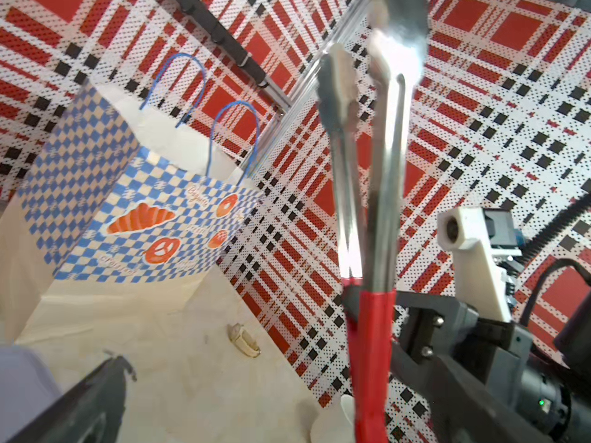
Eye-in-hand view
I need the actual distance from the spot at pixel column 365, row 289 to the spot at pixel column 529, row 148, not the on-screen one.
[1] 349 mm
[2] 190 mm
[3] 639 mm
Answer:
[3]
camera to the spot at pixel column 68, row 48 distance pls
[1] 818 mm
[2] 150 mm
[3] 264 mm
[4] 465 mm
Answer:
[4]
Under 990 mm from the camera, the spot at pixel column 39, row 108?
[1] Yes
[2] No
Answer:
[1]
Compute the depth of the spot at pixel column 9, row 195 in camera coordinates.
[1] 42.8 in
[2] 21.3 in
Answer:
[2]
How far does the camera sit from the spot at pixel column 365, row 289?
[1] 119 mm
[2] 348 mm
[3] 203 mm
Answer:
[3]
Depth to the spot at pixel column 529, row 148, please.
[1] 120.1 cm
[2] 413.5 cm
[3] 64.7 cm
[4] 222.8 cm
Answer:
[3]
